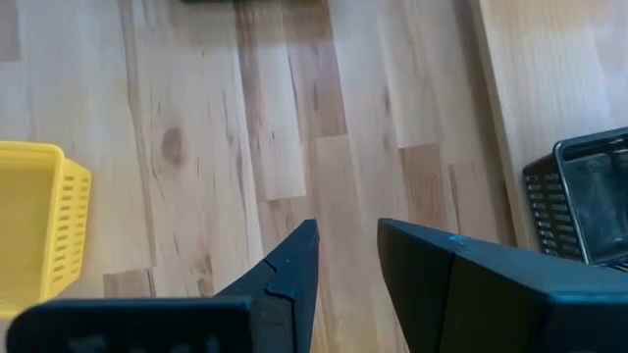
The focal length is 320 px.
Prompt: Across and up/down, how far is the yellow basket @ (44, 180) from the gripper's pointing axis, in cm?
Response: 23.7 cm left and 3.8 cm down

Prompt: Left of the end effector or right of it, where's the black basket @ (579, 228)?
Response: right

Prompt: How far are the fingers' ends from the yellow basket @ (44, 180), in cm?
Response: 28.1 cm

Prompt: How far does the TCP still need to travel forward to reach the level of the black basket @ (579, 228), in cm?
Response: 8.8 cm

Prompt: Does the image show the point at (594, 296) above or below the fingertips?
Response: below

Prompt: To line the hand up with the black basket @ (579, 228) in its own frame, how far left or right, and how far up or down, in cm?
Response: 16.2 cm right and 4.9 cm down

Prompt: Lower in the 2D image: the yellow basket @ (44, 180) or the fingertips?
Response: the fingertips

